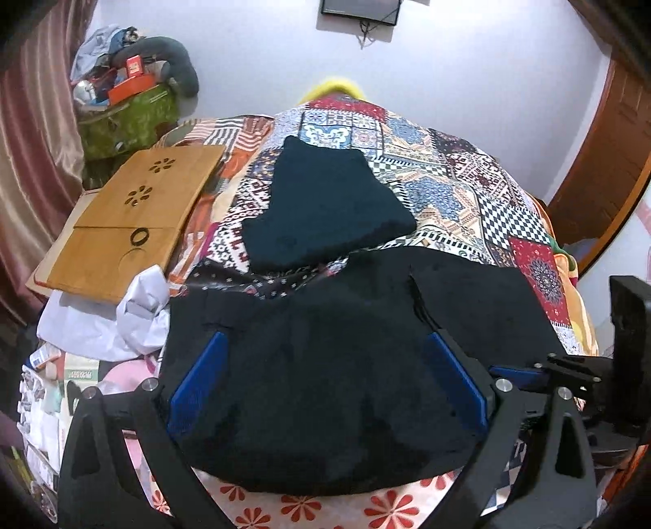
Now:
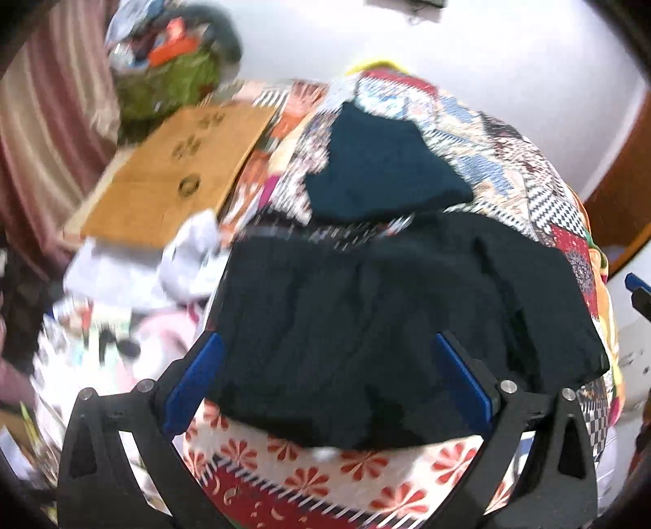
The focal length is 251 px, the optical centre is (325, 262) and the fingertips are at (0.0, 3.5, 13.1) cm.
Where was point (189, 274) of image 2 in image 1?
[142, 328]
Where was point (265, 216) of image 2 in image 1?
[204, 268]
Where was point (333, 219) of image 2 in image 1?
[271, 266]
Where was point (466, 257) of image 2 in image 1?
[400, 298]
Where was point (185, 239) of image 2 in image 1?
[135, 294]
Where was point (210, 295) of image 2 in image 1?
[161, 349]
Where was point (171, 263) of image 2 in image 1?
[125, 317]
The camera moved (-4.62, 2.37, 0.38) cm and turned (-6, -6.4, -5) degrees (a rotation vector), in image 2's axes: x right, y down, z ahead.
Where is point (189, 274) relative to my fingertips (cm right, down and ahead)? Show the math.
Same point in image 1: (142, 328)
Lens distortion: too large to triangulate
Depth by eye ~ 31.5 cm
Right of the camera ~ -19.2 cm
Down from the camera ~ 1.7 cm
Offset = (right, down, depth) - fingertips = (-19.2, 1.7, 31.5) - (0.0, 3.5, 13.1) = (-19.2, -1.8, 18.4) cm
Would closing now pinch that exact spot? no
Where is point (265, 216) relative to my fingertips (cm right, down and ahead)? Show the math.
Same point in image 1: (204, 268)
Lens distortion: too large to triangulate
Depth by eye ~ 31.7 cm
Right of the camera ~ -7.8 cm
Down from the camera ~ -6.1 cm
Offset = (right, down, depth) - fingertips = (-7.8, -6.1, 31.7) - (0.0, 3.5, 13.1) = (-7.8, -9.6, 18.6) cm
Would closing now pinch that exact spot? no
